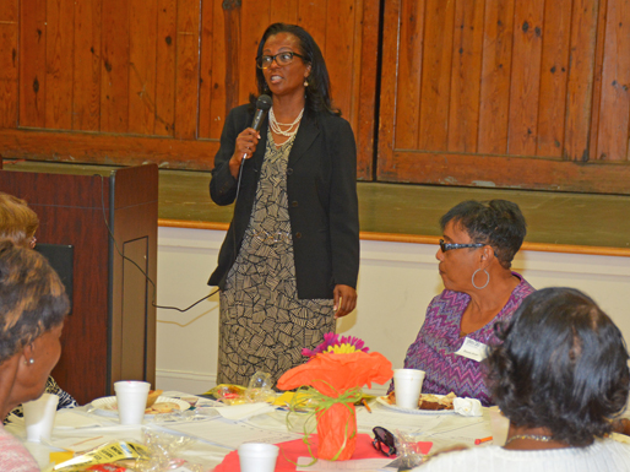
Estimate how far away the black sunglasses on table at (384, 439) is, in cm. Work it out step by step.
Edges: (384, 427), (384, 455)
Physical span: about 6.9 cm
Span in pixels = 455 - 427 = 28 px
Focal length: about 1890 px
Depth = focal length * physical span / span in pixels = 1890 * 6.9 / 28 = 465.8 cm
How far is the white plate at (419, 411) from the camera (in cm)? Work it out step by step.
Edges: (376, 398), (454, 414)
Physical span: about 21.6 cm
Span in pixels = sqrt((454 - 376)^2 + (414 - 398)^2) = 80 px
Depth = focal length * physical span / span in pixels = 1890 * 21.6 / 80 = 510.3 cm
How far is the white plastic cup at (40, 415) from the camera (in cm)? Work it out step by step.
Edges: (41, 395), (41, 441)
Physical span: about 11.8 cm
Span in pixels = 441 - 395 = 46 px
Depth = focal length * physical span / span in pixels = 1890 * 11.8 / 46 = 484.8 cm
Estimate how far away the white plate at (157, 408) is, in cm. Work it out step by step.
Edges: (86, 406), (189, 405)
Physical span: about 27.8 cm
Span in pixels = sqrt((189 - 86)^2 + (406 - 405)^2) = 103 px
Depth = focal length * physical span / span in pixels = 1890 * 27.8 / 103 = 510.1 cm
